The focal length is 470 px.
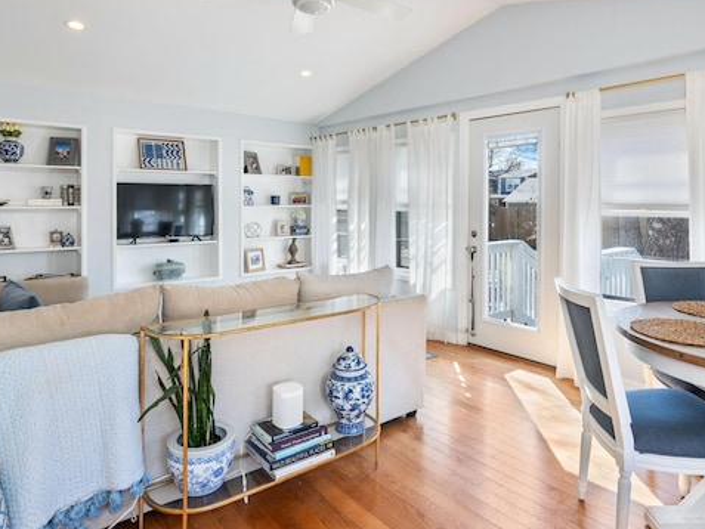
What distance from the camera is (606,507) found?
1.95m

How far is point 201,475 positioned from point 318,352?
78cm

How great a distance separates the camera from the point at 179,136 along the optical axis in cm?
522

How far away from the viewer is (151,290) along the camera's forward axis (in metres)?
2.02

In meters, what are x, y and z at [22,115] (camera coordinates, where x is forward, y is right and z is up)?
(4.43, -2.95, 1.34)

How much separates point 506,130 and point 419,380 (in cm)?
238

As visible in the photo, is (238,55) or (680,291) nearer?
(680,291)

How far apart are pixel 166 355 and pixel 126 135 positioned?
385cm

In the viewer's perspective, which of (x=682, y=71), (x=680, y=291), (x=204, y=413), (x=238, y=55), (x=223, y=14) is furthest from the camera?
(x=238, y=55)

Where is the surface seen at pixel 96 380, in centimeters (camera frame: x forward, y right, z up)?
(172, -89, -40)

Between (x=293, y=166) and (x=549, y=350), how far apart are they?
400 centimetres

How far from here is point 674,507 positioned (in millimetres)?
1820

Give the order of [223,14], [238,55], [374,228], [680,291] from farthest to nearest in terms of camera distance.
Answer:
[374,228]
[238,55]
[223,14]
[680,291]

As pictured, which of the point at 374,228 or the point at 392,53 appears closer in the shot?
the point at 392,53

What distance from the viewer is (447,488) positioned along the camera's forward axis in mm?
2150

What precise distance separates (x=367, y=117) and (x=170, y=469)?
4340 millimetres

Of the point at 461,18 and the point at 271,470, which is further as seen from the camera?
the point at 461,18

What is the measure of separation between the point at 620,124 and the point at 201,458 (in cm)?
340

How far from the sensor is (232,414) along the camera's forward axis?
2.14 metres

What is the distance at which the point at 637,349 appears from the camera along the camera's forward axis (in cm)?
177

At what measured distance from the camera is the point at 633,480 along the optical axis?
84.8 inches

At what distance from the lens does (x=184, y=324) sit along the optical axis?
1.92 meters

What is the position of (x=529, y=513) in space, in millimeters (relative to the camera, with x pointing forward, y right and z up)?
(1948, 753, -1051)
